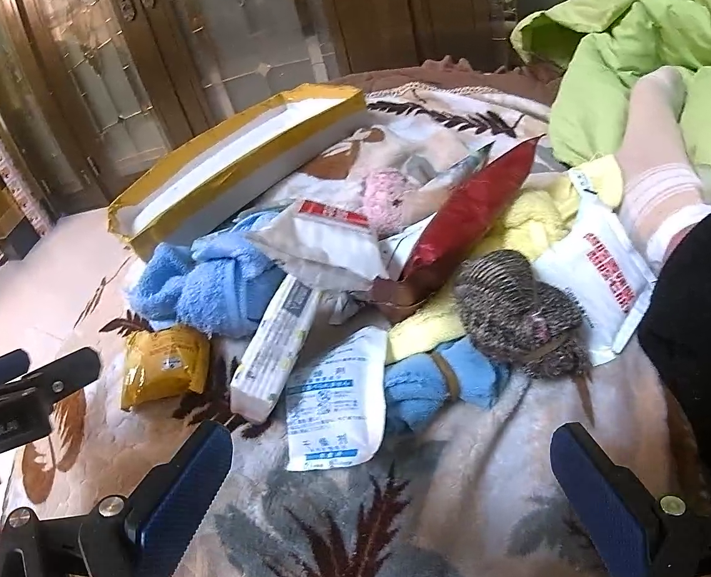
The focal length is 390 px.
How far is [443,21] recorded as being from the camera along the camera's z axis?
2.532 ft

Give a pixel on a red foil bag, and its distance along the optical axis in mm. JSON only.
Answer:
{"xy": [466, 214], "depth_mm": 202}

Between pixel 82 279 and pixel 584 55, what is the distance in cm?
174.8

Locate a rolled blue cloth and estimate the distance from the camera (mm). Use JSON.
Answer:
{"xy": [435, 380], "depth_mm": 177}

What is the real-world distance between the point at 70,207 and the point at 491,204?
8.565 ft

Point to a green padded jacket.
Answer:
(691, 39)

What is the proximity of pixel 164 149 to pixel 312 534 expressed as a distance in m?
1.627

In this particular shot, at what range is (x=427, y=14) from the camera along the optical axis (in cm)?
76.9

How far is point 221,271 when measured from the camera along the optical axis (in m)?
0.231

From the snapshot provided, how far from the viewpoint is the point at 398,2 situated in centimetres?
76.0

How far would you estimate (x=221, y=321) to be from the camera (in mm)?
232

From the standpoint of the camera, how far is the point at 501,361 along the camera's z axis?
0.169 m

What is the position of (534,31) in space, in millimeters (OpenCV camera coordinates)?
(226, -347, 386)

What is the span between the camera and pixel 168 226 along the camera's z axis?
0.307 m

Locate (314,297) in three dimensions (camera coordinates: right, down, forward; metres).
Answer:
(-0.022, 0.005, 0.204)

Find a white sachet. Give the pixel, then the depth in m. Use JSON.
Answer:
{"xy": [335, 401], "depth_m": 0.180}

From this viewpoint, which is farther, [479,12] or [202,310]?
[479,12]

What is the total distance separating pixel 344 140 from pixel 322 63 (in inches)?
29.83

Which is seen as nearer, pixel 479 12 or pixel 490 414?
pixel 490 414

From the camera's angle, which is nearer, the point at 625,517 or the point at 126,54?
the point at 625,517

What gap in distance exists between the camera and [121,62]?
110.0 cm
